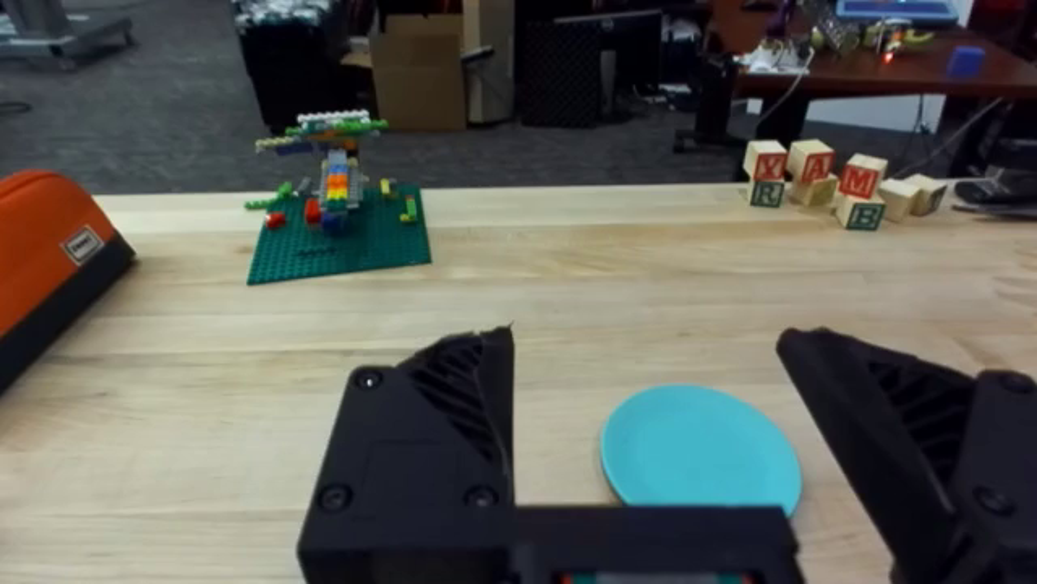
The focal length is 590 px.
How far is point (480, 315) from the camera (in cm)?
47.9
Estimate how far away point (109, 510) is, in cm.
33.9
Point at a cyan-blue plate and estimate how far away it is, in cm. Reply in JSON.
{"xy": [697, 451], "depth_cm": 36.1}
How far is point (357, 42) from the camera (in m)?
3.468
